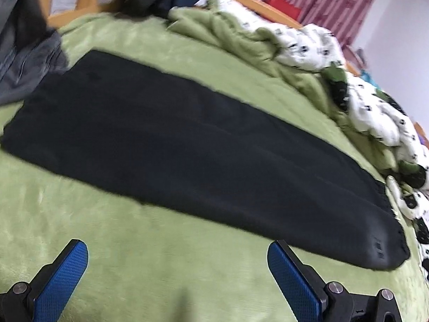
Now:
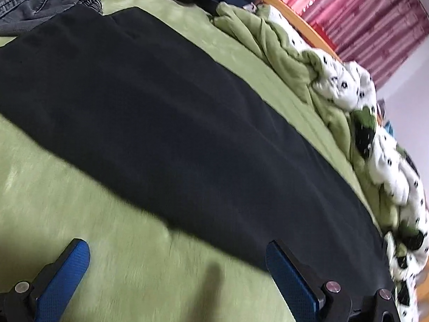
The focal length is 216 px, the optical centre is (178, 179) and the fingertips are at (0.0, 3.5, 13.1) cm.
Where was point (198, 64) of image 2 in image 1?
[152, 84]
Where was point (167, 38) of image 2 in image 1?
[121, 70]
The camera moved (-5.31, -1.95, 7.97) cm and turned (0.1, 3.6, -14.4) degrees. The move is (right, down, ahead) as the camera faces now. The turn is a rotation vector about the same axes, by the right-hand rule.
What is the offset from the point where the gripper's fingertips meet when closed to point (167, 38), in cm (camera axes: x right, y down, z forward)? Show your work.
In image 1: (121, 70)
Lens distortion: significant, but it mostly cancels in the depth
Without the rotation = (121, 70) rotated by (-0.1, -3.6, 14.4) degrees = (136, 56)
Parallax in x = 136 - 167 = -31 px
Pixels from centre = 136 - 178 = -42 px
Depth = (focal length * move right - pixels from centre * move ahead) / parallax = (216 * (-5.31) - (-42) * 7.97) / (-31) = (-1146.96 - (-334.74)) / (-31) = -812.22 / (-31) = 26.2 cm
Right of the camera ~ -1.6 cm
Down from the camera ~ -20.3 cm
From the fingertips = (right, down, depth) - fingertips = (-1.6, -20.3, 26.2) - (0.0, 3.5, 13.1) = (-1.6, -23.8, 13.1) cm
Between the fingers? no
